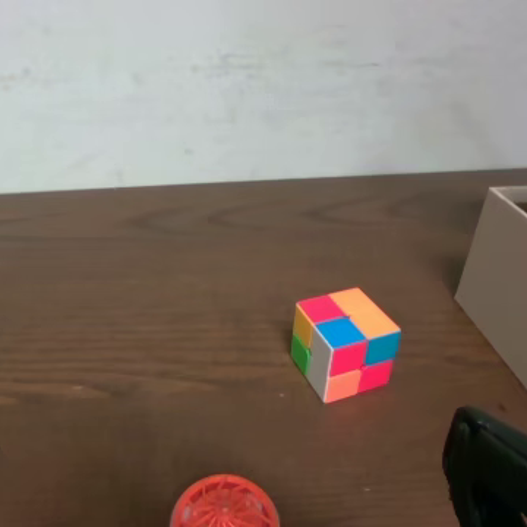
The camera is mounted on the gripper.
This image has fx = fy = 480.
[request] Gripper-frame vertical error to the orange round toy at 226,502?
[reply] 13.2cm down
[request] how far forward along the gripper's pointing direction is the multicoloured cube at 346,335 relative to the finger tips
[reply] 17.2cm
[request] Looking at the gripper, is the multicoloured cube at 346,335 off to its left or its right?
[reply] right
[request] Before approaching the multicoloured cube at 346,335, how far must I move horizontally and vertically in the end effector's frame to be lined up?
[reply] 8.3cm right; 9.5cm down
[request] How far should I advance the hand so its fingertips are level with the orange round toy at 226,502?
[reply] 8.4cm
